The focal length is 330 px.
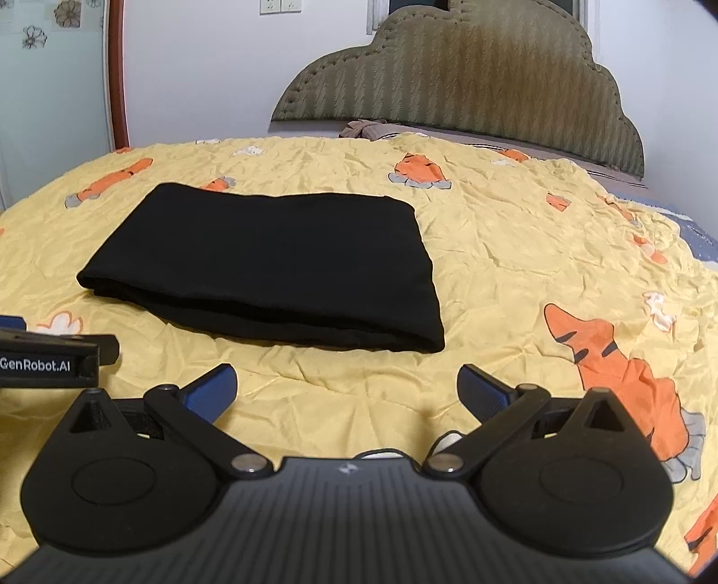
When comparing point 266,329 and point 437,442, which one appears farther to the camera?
point 266,329

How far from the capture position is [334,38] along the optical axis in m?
1.120

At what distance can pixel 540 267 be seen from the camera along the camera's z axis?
33.5 cm

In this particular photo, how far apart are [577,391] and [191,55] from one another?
1675mm

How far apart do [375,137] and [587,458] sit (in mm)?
1192

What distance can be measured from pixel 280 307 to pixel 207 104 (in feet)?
4.752

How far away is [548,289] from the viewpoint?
298 millimetres

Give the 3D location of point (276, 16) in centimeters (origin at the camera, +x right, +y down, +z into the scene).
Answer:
(-32.3, -116.6, 103.2)

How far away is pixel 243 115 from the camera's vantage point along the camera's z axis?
4.205 ft

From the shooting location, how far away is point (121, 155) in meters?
0.661

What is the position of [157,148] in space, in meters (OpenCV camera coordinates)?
(-0.499, -0.366, 0.693)

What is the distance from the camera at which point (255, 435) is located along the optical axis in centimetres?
16.8

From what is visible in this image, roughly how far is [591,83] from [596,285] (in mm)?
1736

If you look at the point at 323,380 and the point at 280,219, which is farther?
the point at 280,219

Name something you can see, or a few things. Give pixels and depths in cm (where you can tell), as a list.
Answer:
- brown pillow (373, 127)
- pants (269, 265): 26.5 cm
- bedspread (516, 269): 32.8 cm

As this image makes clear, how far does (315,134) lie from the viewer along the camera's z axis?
135.3cm

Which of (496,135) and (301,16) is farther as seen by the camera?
(496,135)

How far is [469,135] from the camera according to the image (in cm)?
134.4
